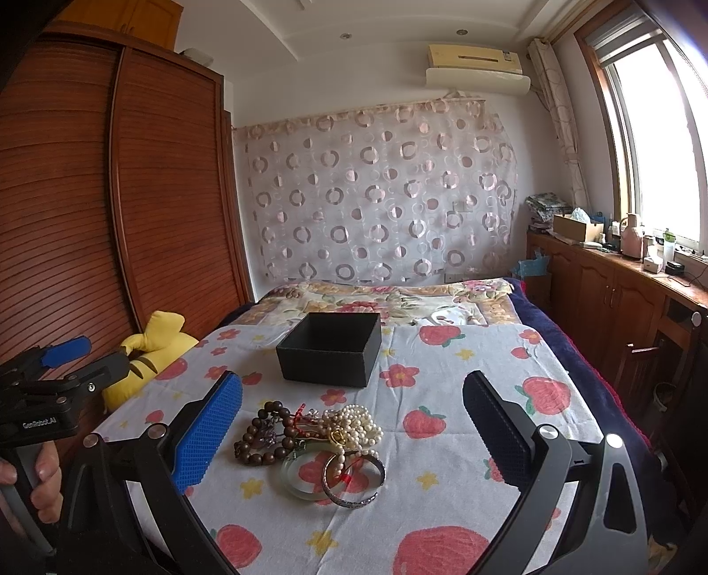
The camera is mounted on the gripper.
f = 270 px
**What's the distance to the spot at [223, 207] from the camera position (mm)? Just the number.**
1284

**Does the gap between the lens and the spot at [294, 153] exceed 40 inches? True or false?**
True

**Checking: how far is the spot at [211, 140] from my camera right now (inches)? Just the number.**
44.0

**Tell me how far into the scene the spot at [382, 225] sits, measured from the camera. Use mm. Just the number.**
2142

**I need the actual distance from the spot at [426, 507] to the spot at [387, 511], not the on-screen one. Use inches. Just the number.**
1.4

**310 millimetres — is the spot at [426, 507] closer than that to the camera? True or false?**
True

